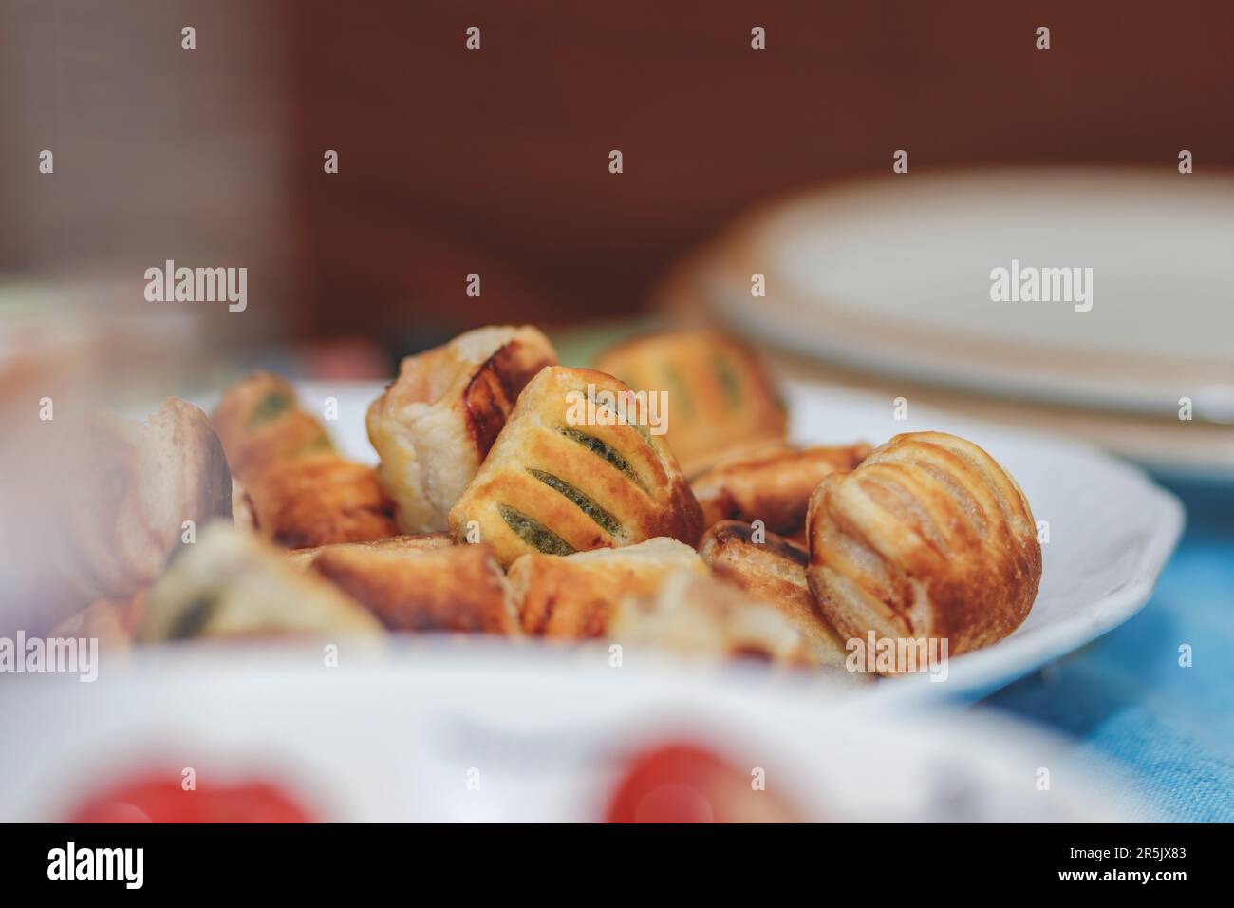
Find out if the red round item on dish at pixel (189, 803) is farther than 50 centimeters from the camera No
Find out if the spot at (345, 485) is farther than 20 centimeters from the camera Yes
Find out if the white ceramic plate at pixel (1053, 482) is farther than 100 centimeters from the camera No
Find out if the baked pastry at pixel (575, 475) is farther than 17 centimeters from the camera Yes
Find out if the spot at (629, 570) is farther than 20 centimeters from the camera Yes
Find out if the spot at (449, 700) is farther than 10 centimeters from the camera Yes
